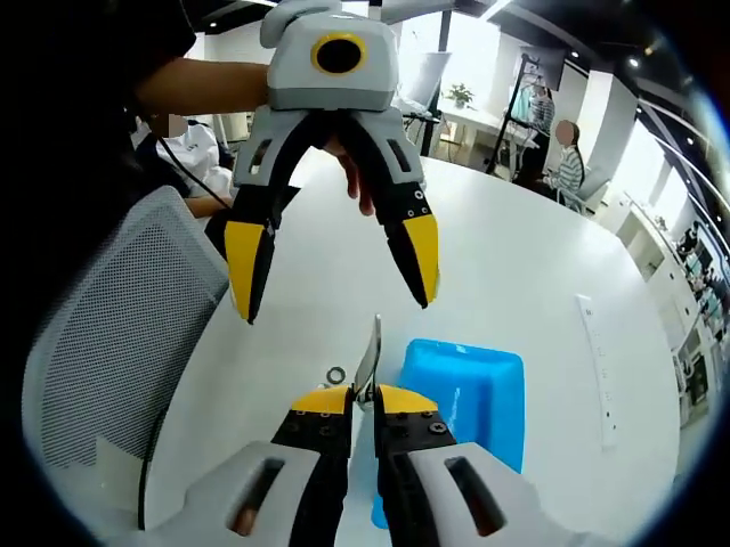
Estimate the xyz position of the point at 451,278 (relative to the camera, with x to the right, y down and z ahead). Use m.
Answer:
(0.120, 0.000, 0.328)

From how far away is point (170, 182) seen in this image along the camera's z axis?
1.878 feet

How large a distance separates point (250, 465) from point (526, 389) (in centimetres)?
30.0

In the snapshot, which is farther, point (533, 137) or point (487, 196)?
point (533, 137)

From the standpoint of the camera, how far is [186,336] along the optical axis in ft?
0.778

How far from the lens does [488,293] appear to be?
31.8 cm

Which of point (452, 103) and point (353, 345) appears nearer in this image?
point (353, 345)

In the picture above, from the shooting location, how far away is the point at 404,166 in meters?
0.131

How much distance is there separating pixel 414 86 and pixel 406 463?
993mm

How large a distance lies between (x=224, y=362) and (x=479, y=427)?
0.279 m

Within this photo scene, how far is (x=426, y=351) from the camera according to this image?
0.679ft

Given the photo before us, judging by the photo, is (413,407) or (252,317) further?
(252,317)

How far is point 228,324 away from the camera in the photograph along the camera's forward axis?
0.818 feet

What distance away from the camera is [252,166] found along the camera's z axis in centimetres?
11.3

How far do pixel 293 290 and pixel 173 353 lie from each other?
7.19 inches

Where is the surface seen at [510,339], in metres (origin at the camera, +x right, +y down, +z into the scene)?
(0.188, 0.079, 0.269)

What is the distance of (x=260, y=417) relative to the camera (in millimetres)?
188
